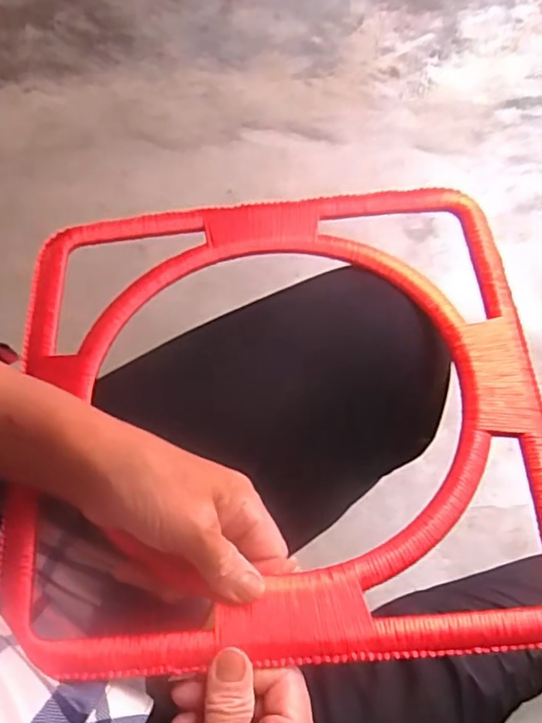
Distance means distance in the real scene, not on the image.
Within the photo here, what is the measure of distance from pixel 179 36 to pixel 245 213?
32.68 inches

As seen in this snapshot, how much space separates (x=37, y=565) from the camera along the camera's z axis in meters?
0.315

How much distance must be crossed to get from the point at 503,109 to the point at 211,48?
509 mm

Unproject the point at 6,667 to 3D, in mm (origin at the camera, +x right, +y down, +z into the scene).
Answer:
(-129, 148, 247)

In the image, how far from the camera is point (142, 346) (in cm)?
39.9

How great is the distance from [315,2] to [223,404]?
0.984m

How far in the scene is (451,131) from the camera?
1.024m

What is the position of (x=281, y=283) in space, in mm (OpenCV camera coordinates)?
(7, -49, 429)

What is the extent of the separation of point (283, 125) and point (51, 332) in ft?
2.377

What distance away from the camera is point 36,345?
39.4 cm

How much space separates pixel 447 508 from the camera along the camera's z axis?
322mm

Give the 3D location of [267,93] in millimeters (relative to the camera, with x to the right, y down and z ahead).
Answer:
(-8, -419, 1057)

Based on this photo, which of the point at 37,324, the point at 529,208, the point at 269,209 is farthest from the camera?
the point at 529,208

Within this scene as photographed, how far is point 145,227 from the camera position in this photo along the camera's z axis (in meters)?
0.460

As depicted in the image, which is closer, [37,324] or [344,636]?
[344,636]

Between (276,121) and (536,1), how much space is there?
51.4cm

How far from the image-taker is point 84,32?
1134 millimetres

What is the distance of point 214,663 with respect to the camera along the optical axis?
0.889 feet

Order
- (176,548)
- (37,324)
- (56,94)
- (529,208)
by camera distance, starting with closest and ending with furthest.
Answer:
(176,548)
(37,324)
(529,208)
(56,94)

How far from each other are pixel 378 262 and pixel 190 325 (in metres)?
0.137

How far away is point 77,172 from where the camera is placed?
976 mm

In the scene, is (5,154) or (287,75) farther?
(287,75)

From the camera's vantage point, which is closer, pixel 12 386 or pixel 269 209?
pixel 12 386
